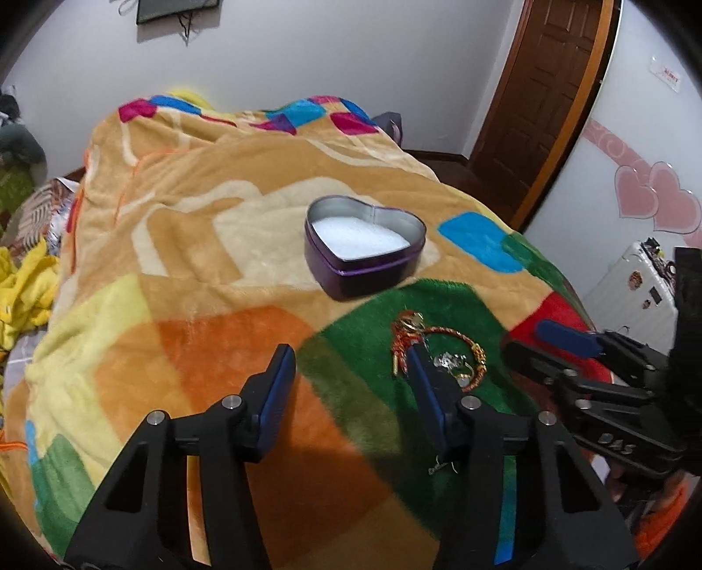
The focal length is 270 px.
1. Range to the patchwork blanket located at (x=184, y=245)?
Approximately 19.6 cm.
2. Using depth, how far is the patchwork blanket located at (x=184, y=245) from the spot at pixel (x=218, y=450)?
19.3 cm
3. For this image, determine the depth of the spot at pixel (x=433, y=160).
It's about 192.6 cm away.
4. Looking at this photo, would you say the spot at pixel (x=536, y=102) is nearer to the camera than the spot at pixel (x=216, y=358)? Reply YES or NO.
NO
5. Which is the more distant of the spot at pixel (x=339, y=246) and the spot at pixel (x=429, y=340)?
The spot at pixel (x=339, y=246) is deeper.
6. the spot at pixel (x=218, y=450) vs the spot at pixel (x=311, y=315), which is further away
That would be the spot at pixel (x=311, y=315).
7. Determine the distance from the spot at pixel (x=429, y=340) to the spot at pixel (x=339, y=246).
About 9.6 cm apart.
8. Report the point-to-point distance between the spot at pixel (x=311, y=315) and the spot at pixel (x=433, y=160).
My estimate is 212.2 cm.
